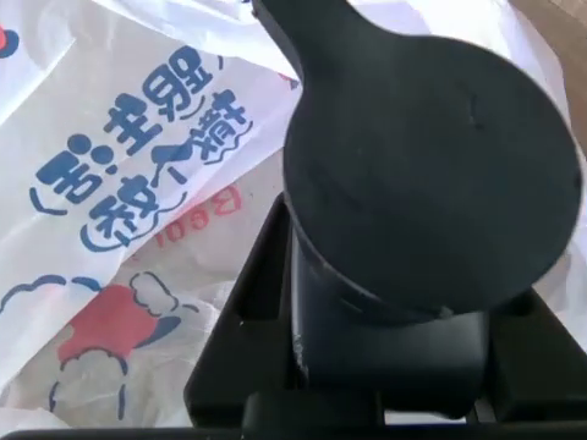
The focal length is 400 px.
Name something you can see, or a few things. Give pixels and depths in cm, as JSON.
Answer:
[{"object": "bag", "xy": [87, 220], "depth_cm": 19.7}, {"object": "container", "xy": [431, 183], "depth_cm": 5.2}]

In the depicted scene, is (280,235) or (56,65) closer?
(280,235)

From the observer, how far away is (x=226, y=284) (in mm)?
217

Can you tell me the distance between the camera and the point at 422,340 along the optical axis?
6.6 cm

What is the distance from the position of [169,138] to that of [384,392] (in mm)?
173

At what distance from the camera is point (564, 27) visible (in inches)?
10.79

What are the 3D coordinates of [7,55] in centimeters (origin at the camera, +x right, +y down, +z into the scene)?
(-11.2, -6.5, 16.7)

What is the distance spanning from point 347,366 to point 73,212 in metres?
0.17

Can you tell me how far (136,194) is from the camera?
20.4 cm

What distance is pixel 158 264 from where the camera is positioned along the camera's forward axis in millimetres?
216

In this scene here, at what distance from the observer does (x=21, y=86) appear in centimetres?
17.2

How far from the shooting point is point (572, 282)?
0.549 feet

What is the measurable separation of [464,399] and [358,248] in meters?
0.04

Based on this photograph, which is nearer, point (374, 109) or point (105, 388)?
point (374, 109)

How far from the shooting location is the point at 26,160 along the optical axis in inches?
7.11

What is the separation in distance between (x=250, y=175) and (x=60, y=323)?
0.386ft

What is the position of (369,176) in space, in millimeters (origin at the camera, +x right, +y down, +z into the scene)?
(10, -6, 53)
